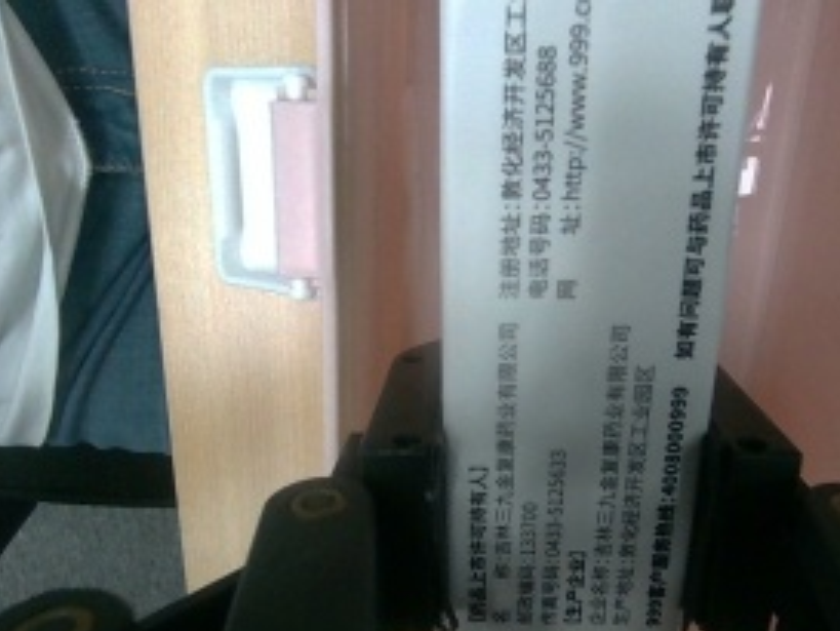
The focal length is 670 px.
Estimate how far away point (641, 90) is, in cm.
6.5
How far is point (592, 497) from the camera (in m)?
0.079
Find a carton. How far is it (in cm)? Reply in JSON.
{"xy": [583, 232], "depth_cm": 7.0}
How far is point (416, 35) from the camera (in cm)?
22.1
